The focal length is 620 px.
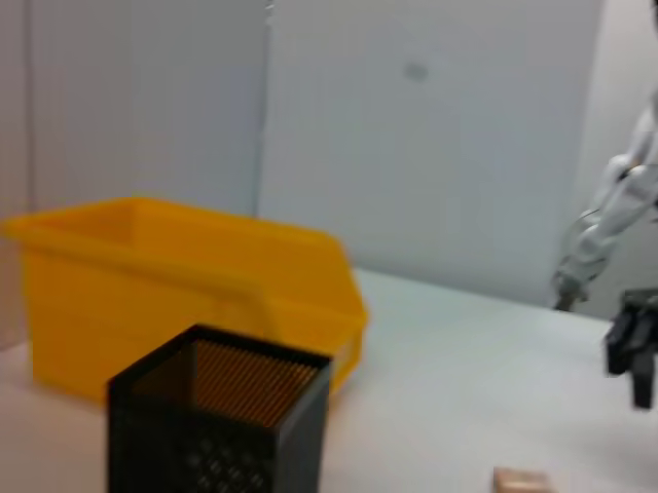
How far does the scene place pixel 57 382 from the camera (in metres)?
0.445

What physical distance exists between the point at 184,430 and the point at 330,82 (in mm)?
655

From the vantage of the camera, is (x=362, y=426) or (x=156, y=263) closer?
(x=156, y=263)

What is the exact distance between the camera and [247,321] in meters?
0.369

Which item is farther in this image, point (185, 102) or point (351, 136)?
point (351, 136)

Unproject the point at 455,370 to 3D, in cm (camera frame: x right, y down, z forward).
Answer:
(12.0, 10.9, 56.3)

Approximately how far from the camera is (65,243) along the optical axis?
0.399m

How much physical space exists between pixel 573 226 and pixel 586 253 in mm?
145

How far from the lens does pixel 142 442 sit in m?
0.243

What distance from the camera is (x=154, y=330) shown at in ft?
1.300

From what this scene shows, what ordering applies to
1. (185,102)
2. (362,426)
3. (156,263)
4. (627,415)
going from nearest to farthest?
(156,263) → (362,426) → (627,415) → (185,102)

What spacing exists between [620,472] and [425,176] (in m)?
0.465

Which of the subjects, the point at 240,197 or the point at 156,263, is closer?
the point at 156,263

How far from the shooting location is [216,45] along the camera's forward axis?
2.333ft

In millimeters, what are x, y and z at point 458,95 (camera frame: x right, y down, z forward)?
(169, -192, 782)

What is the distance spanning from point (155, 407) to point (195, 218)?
0.294 meters

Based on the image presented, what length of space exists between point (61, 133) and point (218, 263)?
164 millimetres

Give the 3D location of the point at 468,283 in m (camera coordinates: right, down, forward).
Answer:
(0.194, 0.046, 0.834)

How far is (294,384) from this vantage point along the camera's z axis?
0.973 ft

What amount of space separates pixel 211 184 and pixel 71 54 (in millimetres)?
270

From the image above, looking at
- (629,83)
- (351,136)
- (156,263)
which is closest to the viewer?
(156,263)

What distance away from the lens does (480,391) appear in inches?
20.72

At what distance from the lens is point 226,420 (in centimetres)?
23.0
